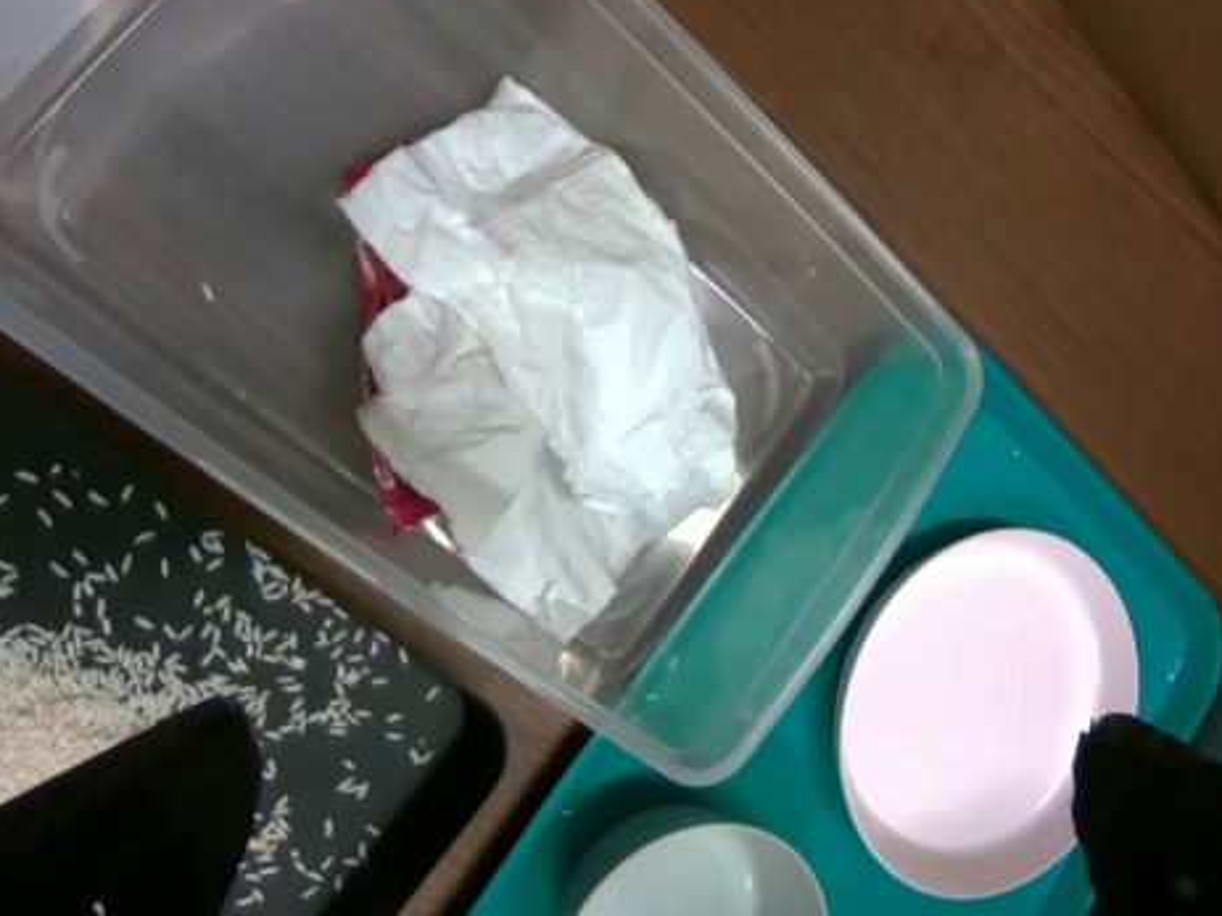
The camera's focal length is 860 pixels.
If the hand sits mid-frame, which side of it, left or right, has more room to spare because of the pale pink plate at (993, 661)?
Left.
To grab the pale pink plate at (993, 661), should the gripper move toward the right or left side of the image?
Right.
